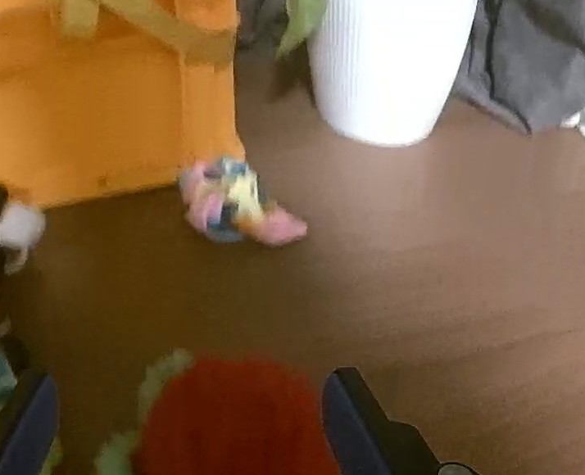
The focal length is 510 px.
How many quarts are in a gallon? Four quarts
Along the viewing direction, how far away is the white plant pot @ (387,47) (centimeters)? approximately 32.9 cm
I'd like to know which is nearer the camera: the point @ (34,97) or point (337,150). the point @ (34,97)
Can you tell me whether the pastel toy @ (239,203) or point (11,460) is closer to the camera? point (11,460)
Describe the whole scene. A brown floor holds a small multicoloured pastel item beside a large orange object, with a white pot and some grey fabric towards the back. In the foreground, a blurry red shape with green edging sits between the dark tips of a gripper. Part of a green leaf hangs near the pot.
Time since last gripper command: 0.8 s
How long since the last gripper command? The last gripper command was 0.8 s ago.
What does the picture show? It shows a gripper's view of a brown floor with a red and green object up close, a small pastel item, an orange object and a white pot.
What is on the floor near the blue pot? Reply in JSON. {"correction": "the pot is white, not blue", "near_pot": ["small multicoloured pastel item", "grey fabric"]}
